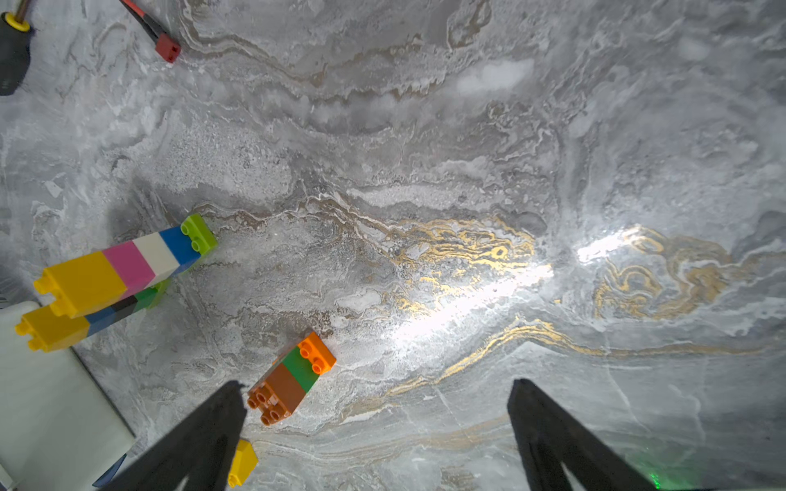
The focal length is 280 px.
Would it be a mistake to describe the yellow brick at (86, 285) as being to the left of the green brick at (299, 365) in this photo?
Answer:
No
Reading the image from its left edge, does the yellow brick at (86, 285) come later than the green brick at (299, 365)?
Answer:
No
